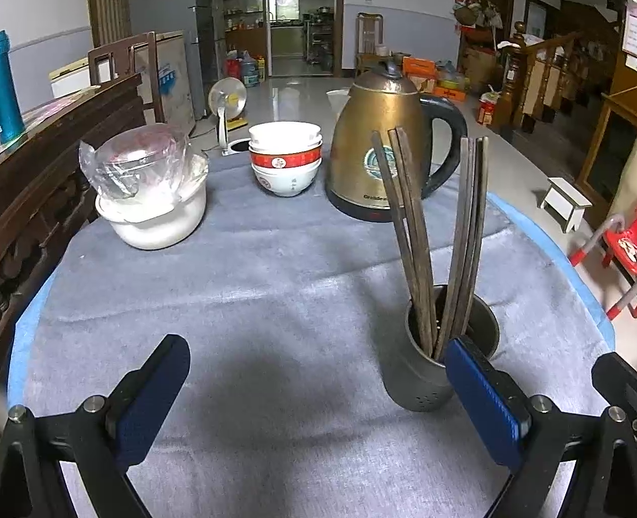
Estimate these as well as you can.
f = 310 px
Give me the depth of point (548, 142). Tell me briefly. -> The camera is separated from point (548, 142) by 2.10 meters.
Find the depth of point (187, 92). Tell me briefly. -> The camera depth at point (187, 92) is 2.08 meters.
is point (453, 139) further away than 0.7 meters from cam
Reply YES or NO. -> NO
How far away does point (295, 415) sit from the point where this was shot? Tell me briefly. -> Point (295, 415) lies at roughly 0.26 meters from the camera.
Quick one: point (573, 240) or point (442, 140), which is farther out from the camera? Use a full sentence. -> Between point (442, 140) and point (573, 240), the one lying at greater depth is point (442, 140).
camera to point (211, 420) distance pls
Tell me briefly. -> Point (211, 420) is at a depth of 0.26 meters.
